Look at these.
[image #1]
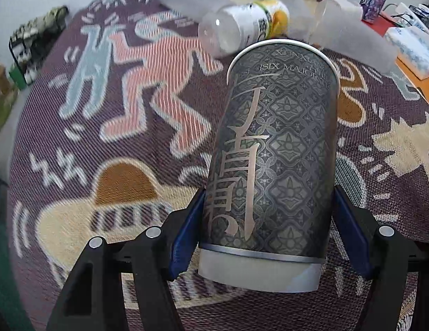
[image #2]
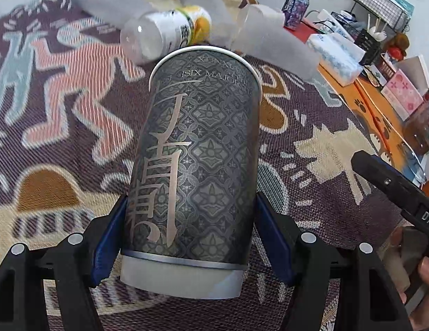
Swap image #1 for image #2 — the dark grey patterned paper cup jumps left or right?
left
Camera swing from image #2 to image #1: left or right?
left
